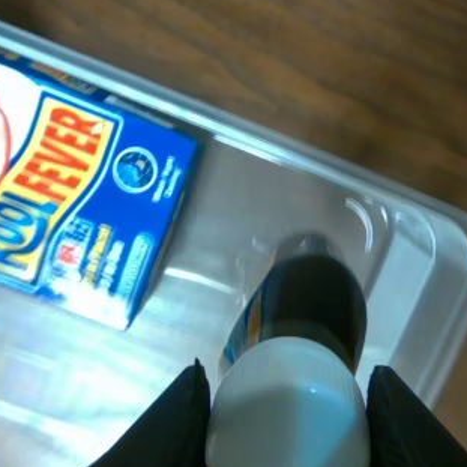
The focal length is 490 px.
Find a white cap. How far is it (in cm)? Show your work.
Location: (287, 437)
Edge pixels: (210, 417), (364, 417)
Apparent span = 364 - 210 = 154 px
True span ≈ 2.6 cm
Distance = focal length × true span / apparent span = 490 × 2.6 / 154 = 8.3 cm
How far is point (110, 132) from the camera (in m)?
0.228
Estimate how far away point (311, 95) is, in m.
0.258
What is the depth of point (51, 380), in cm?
28.1
